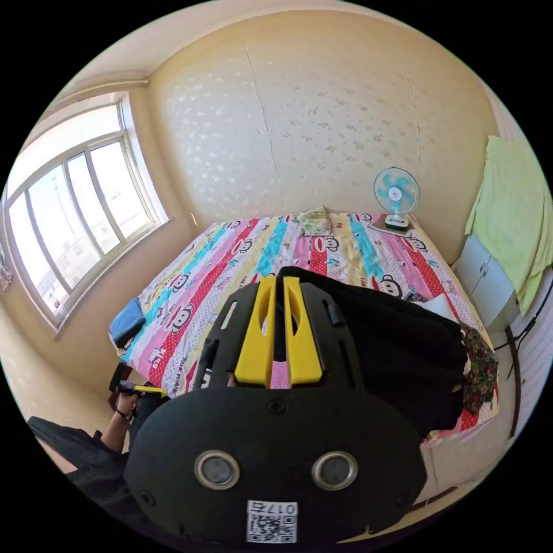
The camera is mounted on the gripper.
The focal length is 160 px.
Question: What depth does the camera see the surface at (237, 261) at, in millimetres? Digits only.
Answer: 1078

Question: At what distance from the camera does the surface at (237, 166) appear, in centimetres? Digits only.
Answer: 130.6

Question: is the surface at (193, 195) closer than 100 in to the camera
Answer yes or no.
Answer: yes

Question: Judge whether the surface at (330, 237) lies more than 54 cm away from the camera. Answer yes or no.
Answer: yes

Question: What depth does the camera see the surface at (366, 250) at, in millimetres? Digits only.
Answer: 895

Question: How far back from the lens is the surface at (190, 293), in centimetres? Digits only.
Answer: 92.3

